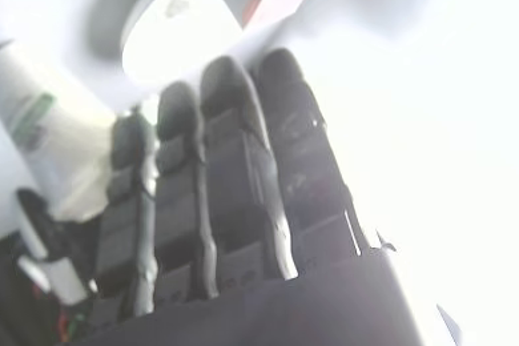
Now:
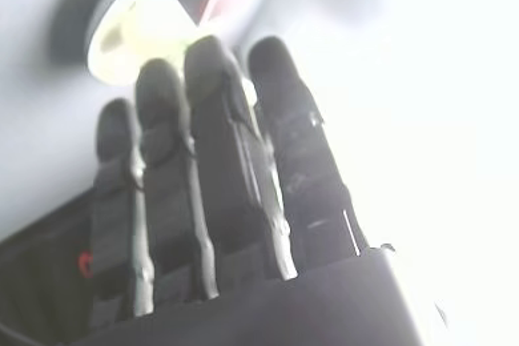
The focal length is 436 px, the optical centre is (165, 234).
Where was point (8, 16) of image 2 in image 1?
[49, 9]
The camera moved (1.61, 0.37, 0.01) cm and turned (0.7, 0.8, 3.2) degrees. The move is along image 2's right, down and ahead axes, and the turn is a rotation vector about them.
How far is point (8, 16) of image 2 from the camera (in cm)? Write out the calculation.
Match in image 1: (49, 9)
Lens distortion: small
Corrected for the turn = (49, 9) rotated by (-0.7, -0.8, -3.2) degrees = (31, 22)
Shift in x = 31 - 8 = 23 px
Pixels from centre = 31 - 165 = -134 px
Depth = (focal length · move right - pixels from centre · move ahead) / shift = (436 · 1.61 - (-134) · 0.01) / 23 = (701.96 - (-1.34)) / 23 = 703.3 / 23 = 30.6 cm
